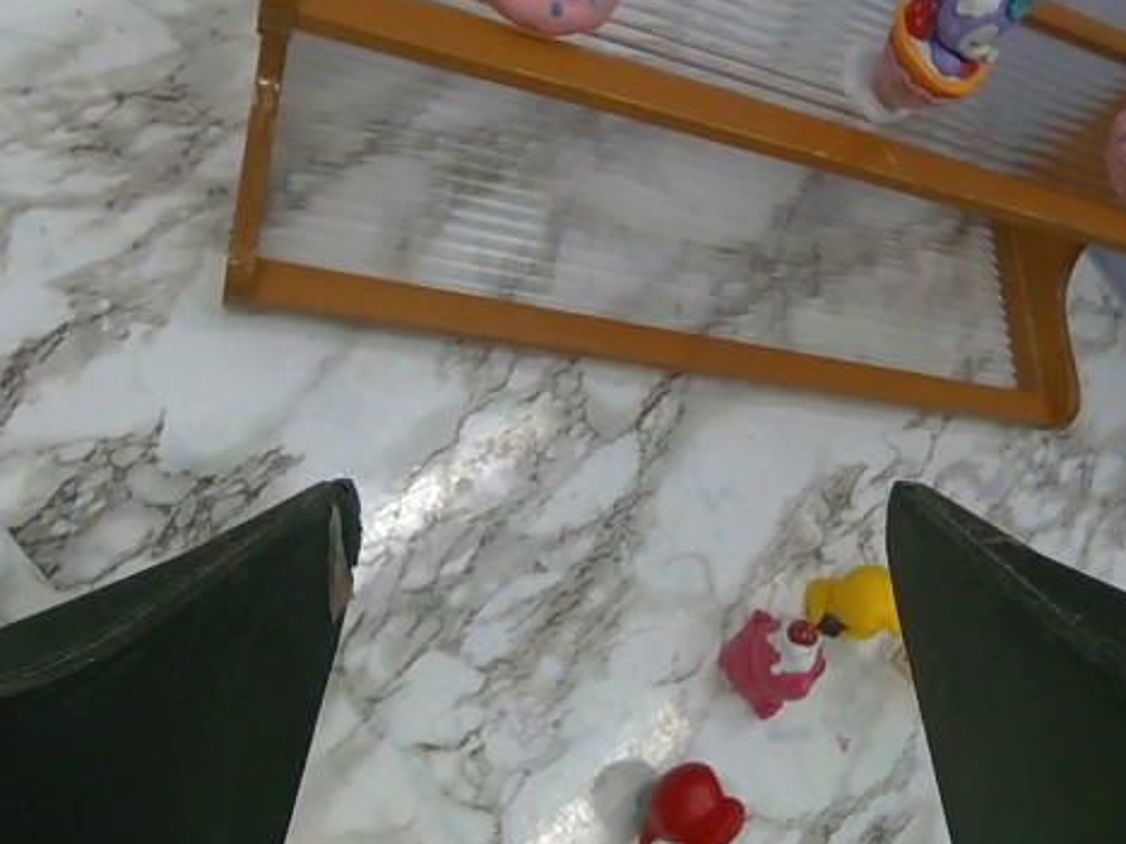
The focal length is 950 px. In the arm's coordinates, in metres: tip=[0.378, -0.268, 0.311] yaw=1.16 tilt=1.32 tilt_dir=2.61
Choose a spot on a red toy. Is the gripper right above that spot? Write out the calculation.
Red toy: pixel (773, 662)
Where the gripper would land: (341, 687)
Gap right in the picture ≈ 0.180 m
Gap up in the picture ≈ 0.016 m
Picture right, in the arm's axes = (cos(yaw), sin(yaw)) = (cos(1.16), sin(1.16)) = (0.399, 0.917)
Picture up, in the arm's axes = (-sin(yaw), cos(yaw)) = (-0.917, 0.399)
Move = gap right × picture right + gap up × picture up = 0.180 × (0.399, 0.917) + 0.016 × (-0.917, 0.399) = (0.057, 0.171) m
Target = tip + move = (0.378, -0.268) + (0.057, 0.171) = (0.435, -0.097) m
Length of the move = √(0.057² + 0.171²) = 0.180 m
Lined up (within 0.02 m)? 0.180 ≥ 0.02, so no
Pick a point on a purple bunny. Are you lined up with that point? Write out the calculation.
Purple bunny: pixel (980, 6)
Where the gripper would land: (341, 687)
Gap right in the picture ≈ 0.167 m
Gap up in the picture ≈ 0.231 m
Picture right, in the arm's axes = (cos(yaw), sin(yaw)) = (cos(1.16), sin(1.16)) = (0.399, 0.917)
Picture up, in the arm's axes = (-sin(yaw), cos(yaw)) = (-0.917, 0.399)
Move = gap right × picture right + gap up × picture up = 0.167 × (0.399, 0.917) + 0.231 × (-0.917, 0.399) = (-0.145, 0.245) m
Target = tip + move = (0.378, -0.268) + (-0.145, 0.245) = (0.233, -0.023) m
Length of the move = √((-0.145)² + 0.245²) = 0.285 m
Lined up (within 0.02 m)? 0.285 ≥ 0.02, so no
